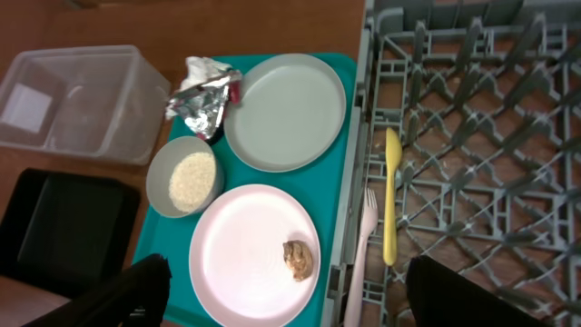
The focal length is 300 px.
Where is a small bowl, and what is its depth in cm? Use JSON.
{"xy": [186, 145], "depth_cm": 45.0}
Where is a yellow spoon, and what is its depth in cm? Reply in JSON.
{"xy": [392, 139], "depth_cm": 34.7}
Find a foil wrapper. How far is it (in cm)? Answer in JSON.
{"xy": [196, 104], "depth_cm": 45.7}
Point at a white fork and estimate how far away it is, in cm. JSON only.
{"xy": [369, 203], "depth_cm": 34.2}
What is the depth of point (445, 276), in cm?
7.5
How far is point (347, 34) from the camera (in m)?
0.457
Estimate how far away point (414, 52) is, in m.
0.355
